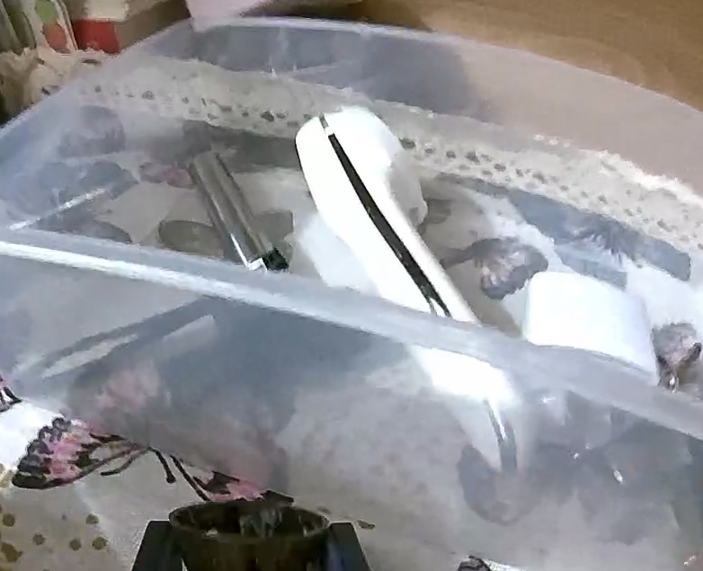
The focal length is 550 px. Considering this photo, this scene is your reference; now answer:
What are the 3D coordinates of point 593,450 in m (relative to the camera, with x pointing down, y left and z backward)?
(0.024, -0.040, -0.081)

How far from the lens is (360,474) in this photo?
4.41 inches

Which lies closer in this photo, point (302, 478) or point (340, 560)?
point (340, 560)

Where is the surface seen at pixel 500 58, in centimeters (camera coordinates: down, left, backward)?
(-8.6, -5.8, -19.2)

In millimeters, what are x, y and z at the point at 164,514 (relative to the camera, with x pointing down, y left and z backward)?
(57, 46, -124)

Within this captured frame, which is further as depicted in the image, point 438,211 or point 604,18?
point 604,18

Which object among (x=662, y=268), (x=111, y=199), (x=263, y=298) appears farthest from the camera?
(x=662, y=268)

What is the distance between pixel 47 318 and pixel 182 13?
0.221 metres

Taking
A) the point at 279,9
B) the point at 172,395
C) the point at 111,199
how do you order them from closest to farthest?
1. the point at 172,395
2. the point at 111,199
3. the point at 279,9

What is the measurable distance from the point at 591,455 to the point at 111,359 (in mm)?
97

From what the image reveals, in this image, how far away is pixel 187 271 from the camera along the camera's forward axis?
0.084 m

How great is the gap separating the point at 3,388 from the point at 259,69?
0.168 metres

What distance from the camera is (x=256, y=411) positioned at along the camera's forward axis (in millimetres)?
107

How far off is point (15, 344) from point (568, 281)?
14.5 cm

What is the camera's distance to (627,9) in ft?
0.830

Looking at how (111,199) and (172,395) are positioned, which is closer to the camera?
(172,395)

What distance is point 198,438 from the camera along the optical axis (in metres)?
0.125

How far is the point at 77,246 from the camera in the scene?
8.9 cm

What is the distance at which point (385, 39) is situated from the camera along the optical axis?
199mm

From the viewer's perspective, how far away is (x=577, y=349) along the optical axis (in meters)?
0.126

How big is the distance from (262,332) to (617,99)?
178 millimetres

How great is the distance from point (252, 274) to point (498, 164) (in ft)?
0.652

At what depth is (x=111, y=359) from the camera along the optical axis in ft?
0.365
